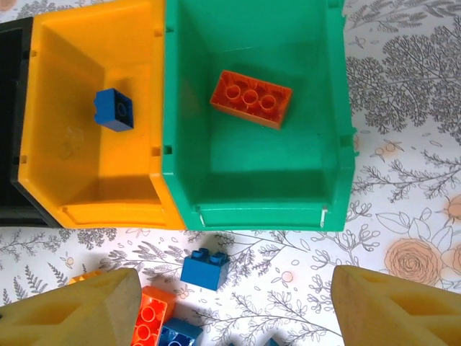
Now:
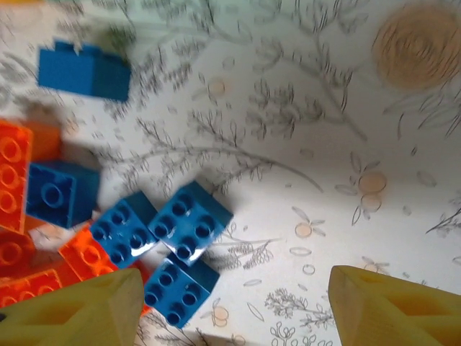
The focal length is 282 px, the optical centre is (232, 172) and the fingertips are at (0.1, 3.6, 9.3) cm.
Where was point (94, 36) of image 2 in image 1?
[205, 237]
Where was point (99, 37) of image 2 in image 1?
[209, 238]
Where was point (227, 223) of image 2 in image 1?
out of view
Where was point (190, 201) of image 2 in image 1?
out of view
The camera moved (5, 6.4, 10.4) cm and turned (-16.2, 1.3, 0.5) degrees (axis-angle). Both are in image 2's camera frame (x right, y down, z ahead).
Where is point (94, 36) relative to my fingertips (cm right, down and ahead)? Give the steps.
In image 1: (205, 237)
Lens distortion: small
Without the rotation = (205, 237) rotated by (16.2, -1.3, -0.5) degrees = (199, 156)
Shift in y = 156 - 36 = 120 px
Pixels from centre = 156 - 172 = -16 px
Depth = (focal length * move down - pixels from centre * move ahead) / shift = (282 * 6.4 - (-16) * 10.4) / 120 = (1804.8 - (-166.4)) / 120 = 1971.2 / 120 = 16.4 cm
Right of the camera ≈ -8.2 cm
Down from the camera ≈ -8.0 cm
From the fingertips = (right, down, depth) - fingertips = (-8.2, -8.0, 16.4) - (0.1, 3.6, 9.3) = (-8.3, -11.6, 7.1) cm
Would the fingertips close on that exact spot? no
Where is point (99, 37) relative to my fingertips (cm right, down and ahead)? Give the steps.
In image 1: (209, 238)
Lens distortion: small
Without the rotation = (209, 238) rotated by (16.2, -1.3, -0.5) degrees = (203, 157)
Shift in y = 157 - 37 = 120 px
Pixels from centre = 157 - 172 = -15 px
Depth = (focal length * move down - pixels from centre * move ahead) / shift = (282 * 6.4 - (-15) * 10.4) / 120 = (1804.8 - (-156)) / 120 = 1960.8 / 120 = 16.3 cm
Right of the camera = (x - centre x) * depth / focal length = (99 - 232) * 16.3 / 282 = -7.7 cm
Down from the camera = (y - centre y) * depth / focal length = (37 - 172) * 16.3 / 282 = -7.8 cm
From the fingertips = (right, down, depth) - fingertips = (-7.7, -7.8, 16.3) - (0.1, 3.6, 9.3) = (-7.8, -11.4, 7.0) cm
Would the fingertips close on that exact spot? no
